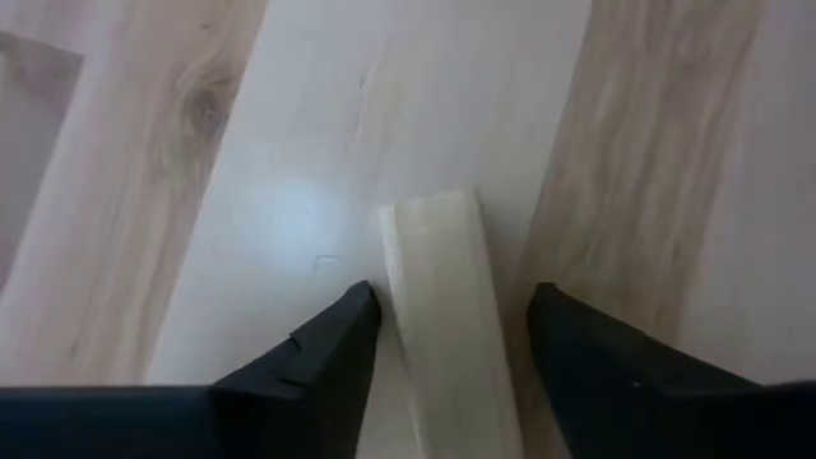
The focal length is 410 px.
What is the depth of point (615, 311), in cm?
10.7
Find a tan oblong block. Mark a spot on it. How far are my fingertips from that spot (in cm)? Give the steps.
Where the fingertips would meet: at (450, 305), depth ~ 11.0 cm
Tan oblong block: at (446, 324), depth ~ 9.0 cm
Forward = object depth - fingertip depth = 9.0 - 11.0 = -2.0 cm
Right of the fingertips ~ -0.2 cm
Down from the fingertips ~ 0.1 cm
Distance = sqrt(forward**2 + right**2 + down**2) = sqrt((-2.0)**2 + (-0.2)**2 + 0.1**2) = 2.0 cm
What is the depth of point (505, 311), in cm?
10.7
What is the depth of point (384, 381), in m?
0.103
